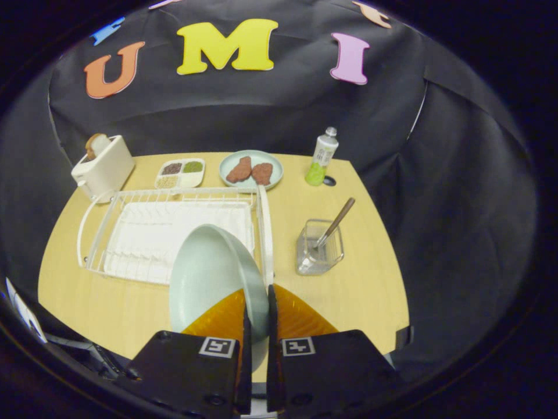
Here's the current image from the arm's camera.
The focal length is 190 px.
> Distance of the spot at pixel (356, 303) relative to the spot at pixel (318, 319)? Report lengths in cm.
35.3cm.
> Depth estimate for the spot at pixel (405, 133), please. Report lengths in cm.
70.3cm.
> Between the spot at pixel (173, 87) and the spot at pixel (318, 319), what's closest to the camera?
The spot at pixel (318, 319).
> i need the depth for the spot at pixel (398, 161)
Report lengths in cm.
81.4cm.
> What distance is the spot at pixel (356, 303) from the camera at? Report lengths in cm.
35.2cm.
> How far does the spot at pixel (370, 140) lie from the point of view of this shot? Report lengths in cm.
75.4cm.
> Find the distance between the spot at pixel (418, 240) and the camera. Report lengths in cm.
70.8cm.
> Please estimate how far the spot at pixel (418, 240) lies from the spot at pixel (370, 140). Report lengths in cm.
59.2cm.
